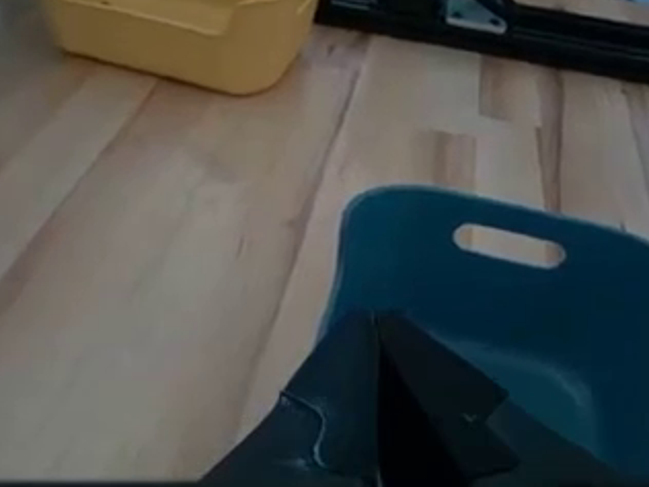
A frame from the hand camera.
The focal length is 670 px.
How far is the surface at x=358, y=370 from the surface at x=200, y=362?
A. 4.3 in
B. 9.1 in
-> B
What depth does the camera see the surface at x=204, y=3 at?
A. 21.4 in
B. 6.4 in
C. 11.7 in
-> A
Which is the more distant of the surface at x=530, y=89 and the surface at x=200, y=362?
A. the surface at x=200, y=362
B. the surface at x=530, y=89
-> B
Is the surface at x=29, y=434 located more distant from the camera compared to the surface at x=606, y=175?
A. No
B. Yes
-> A
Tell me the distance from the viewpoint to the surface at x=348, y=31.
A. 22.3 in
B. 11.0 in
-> A
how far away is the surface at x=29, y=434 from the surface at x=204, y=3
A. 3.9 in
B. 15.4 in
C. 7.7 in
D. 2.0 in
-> B
